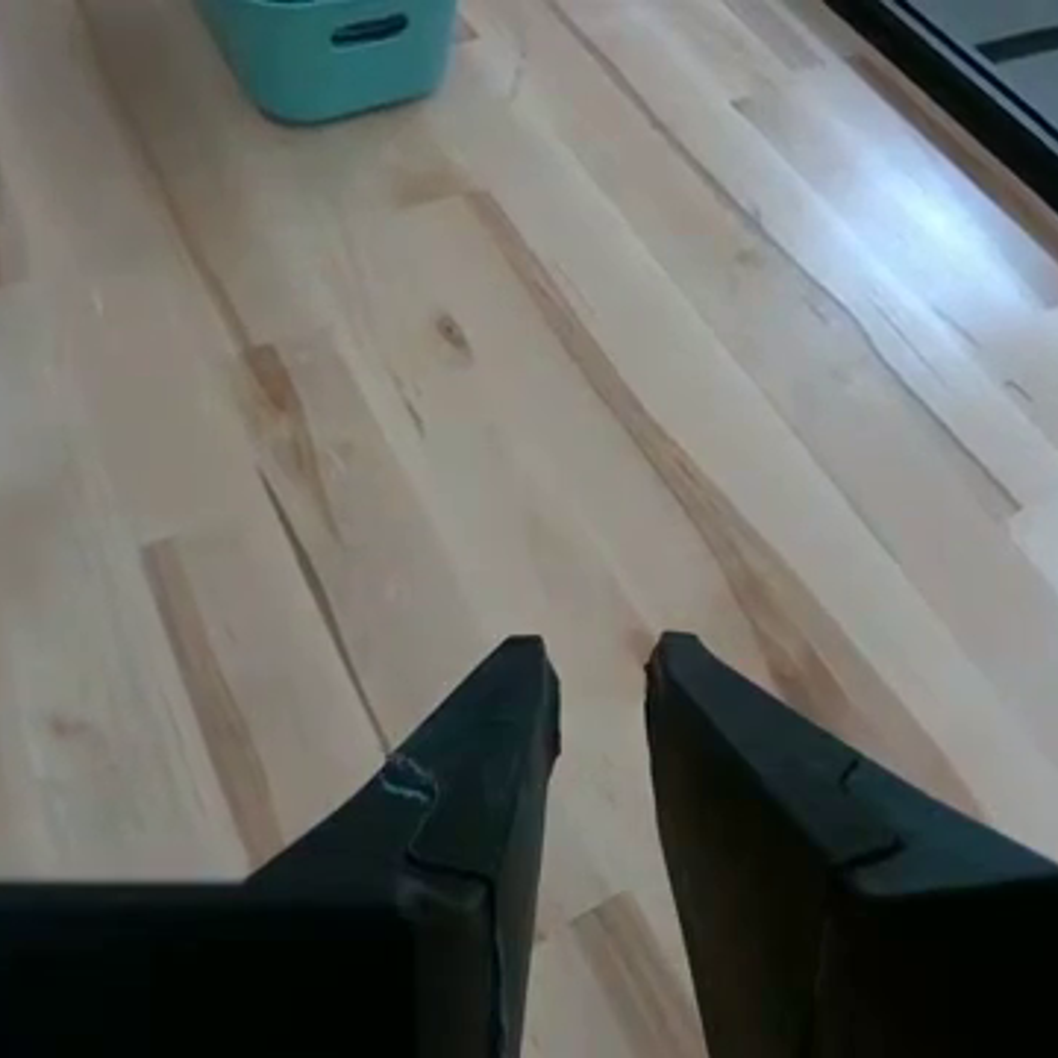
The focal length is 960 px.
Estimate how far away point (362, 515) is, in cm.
30.8
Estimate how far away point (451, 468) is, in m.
0.32
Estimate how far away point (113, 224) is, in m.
0.37
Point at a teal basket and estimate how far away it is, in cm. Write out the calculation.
Pixel: (327, 57)
Endpoints: (227, 61), (448, 61)
Span in the image = 448 - 227 = 221 px
Real span ≈ 9.1 cm
Depth = focal length × real span / span in the image = 960 × 9.1 / 221 = 39.5 cm
